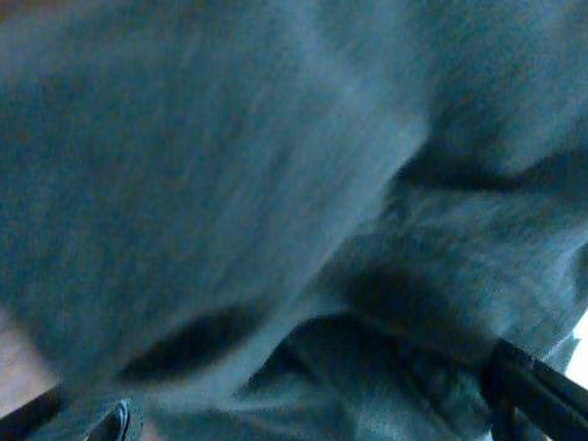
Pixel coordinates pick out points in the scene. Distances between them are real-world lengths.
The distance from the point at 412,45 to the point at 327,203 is seven centimetres.
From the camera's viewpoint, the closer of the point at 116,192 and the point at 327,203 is the point at 116,192.
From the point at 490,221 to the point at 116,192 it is twelve centimetres.
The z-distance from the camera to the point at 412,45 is fourteen centimetres.
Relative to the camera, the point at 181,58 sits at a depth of ten centimetres.
